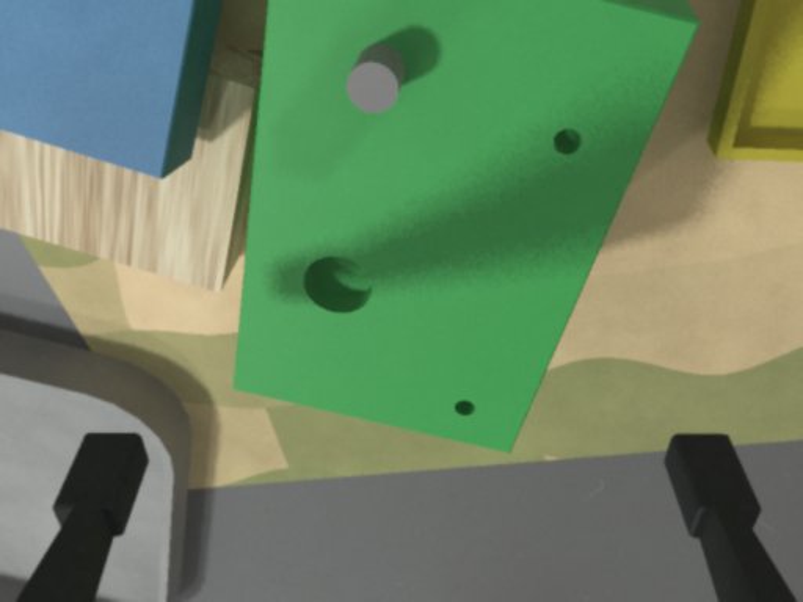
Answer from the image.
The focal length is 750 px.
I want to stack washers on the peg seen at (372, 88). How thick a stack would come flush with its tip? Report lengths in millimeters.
9mm

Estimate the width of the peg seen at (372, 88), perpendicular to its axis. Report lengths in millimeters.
8mm

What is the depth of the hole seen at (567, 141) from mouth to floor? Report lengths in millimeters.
3mm

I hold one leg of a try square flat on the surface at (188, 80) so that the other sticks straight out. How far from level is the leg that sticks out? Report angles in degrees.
0 deg

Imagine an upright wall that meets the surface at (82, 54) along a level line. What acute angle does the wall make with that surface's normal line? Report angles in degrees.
14 deg

